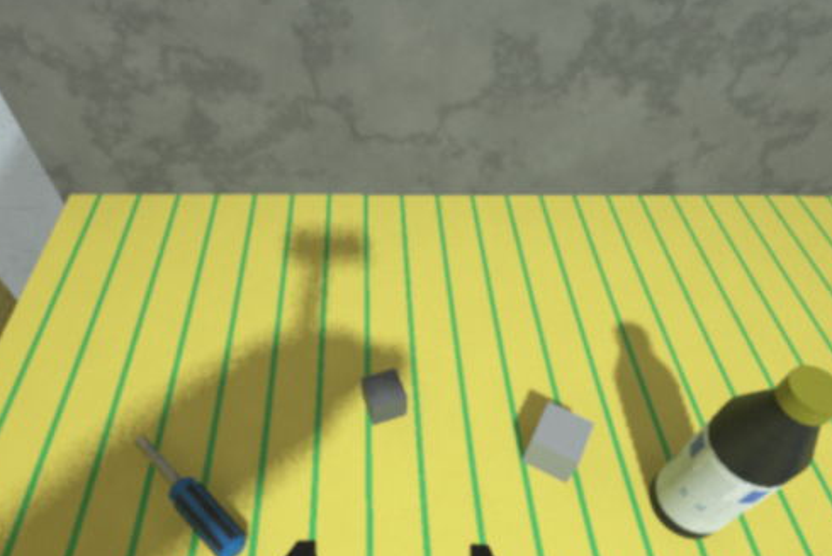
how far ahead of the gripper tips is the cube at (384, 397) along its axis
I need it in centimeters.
28.8
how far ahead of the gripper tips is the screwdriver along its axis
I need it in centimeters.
22.0
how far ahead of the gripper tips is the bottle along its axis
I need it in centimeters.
17.9
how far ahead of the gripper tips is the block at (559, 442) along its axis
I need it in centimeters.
26.1
